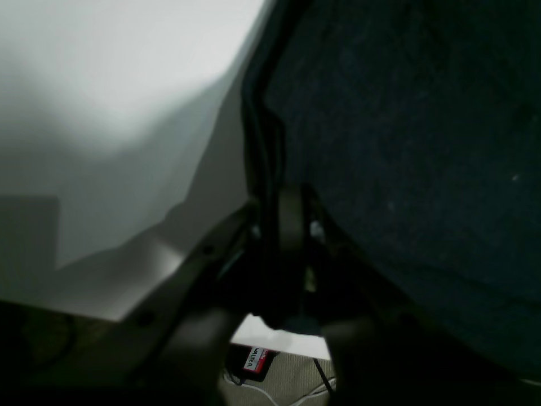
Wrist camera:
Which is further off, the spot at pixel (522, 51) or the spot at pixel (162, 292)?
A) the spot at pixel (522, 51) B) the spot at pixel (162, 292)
A
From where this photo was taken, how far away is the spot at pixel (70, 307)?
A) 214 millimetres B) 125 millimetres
B
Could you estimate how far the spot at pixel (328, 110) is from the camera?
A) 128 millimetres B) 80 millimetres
A
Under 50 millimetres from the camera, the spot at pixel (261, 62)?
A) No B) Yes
A
